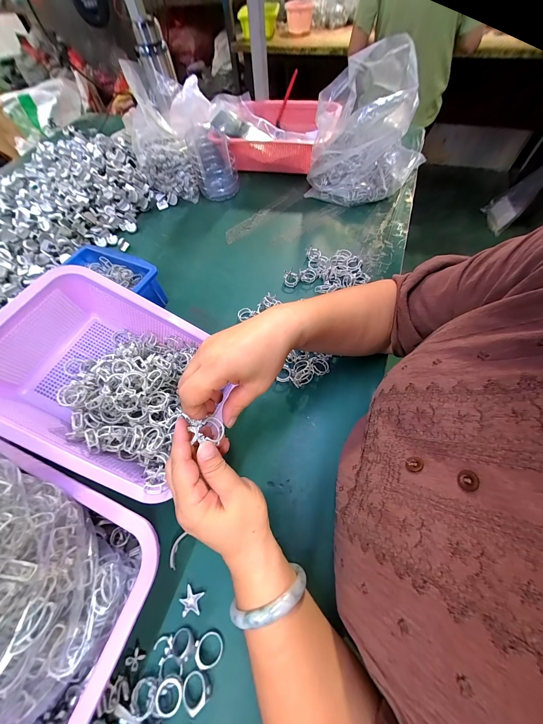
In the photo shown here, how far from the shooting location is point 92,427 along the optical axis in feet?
0.916

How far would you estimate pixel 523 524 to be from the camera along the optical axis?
0.438 feet

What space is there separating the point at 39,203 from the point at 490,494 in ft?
2.770

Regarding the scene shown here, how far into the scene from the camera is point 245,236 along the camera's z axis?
540mm

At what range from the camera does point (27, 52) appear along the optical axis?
1.578 m

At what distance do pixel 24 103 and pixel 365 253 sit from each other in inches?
90.49

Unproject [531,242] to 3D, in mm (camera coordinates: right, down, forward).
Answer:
(202, -93, 194)

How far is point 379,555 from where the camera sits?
6.85 inches

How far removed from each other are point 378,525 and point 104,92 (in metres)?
2.462

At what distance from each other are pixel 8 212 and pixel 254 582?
0.789 meters

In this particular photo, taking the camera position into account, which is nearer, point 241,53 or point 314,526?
point 314,526

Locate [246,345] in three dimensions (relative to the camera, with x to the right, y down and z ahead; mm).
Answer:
(-20, -14, 206)

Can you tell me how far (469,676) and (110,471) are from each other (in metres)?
0.296

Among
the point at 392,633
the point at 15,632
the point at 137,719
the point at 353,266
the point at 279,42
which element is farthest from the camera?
the point at 279,42

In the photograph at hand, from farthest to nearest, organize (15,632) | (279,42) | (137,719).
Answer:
(279,42) → (137,719) → (15,632)

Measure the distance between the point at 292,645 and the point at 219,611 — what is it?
0.103m

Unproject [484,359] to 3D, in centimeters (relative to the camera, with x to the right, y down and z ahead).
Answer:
(16.1, -0.2, 18.9)

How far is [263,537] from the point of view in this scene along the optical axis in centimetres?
20.5

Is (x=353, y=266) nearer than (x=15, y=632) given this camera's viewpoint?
No

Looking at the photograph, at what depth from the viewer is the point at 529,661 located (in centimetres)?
10.7

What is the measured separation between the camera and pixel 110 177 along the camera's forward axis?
1.911ft

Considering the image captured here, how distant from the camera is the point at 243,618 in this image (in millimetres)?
192

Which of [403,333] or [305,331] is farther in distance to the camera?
[403,333]
